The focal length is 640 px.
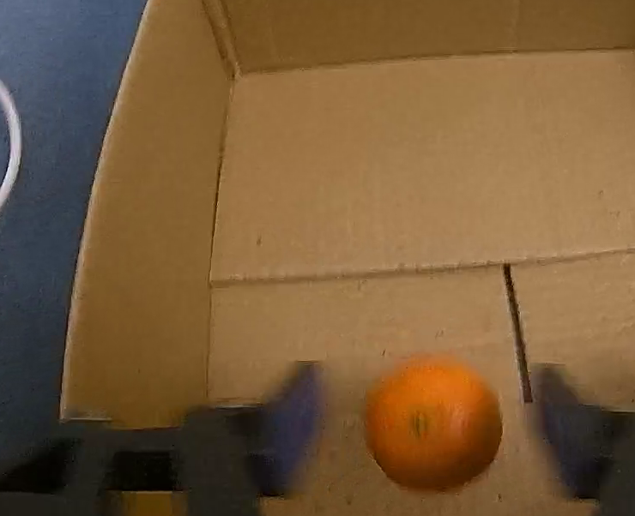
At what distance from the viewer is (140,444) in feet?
0.31

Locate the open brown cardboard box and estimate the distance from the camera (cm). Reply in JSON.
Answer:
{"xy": [450, 165], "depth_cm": 30.4}

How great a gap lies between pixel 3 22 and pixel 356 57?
0.619ft

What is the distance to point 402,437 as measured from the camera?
0.12 metres

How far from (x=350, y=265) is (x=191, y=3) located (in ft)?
0.48

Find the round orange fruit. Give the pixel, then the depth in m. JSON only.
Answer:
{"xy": [434, 422], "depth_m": 0.122}

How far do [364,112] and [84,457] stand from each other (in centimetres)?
26.7

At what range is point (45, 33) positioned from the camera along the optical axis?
0.870 ft

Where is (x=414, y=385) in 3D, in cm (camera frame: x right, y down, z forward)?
(1.9, 2.6, 12.8)

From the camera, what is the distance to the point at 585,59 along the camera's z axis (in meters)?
0.32

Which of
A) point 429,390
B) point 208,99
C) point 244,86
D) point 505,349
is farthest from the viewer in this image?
point 244,86

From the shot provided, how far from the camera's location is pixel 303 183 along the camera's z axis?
31.1 centimetres

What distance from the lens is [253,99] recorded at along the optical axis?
1.118ft

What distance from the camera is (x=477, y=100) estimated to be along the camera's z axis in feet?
1.05

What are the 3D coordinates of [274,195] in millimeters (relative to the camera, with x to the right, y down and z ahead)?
(-21, -30, 310)

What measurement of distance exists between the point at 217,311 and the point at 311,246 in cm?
5.2

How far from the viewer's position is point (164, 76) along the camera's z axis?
0.26 m

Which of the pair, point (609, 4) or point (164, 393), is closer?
point (164, 393)

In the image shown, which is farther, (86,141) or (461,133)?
(461,133)
